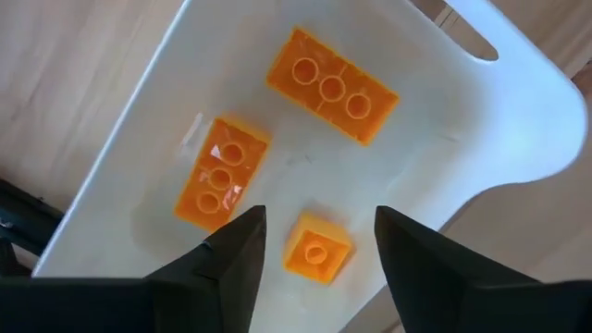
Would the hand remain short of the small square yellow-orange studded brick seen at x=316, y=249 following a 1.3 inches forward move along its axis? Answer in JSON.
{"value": true}
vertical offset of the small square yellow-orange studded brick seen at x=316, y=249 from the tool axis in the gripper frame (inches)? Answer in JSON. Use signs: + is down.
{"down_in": 2.3}
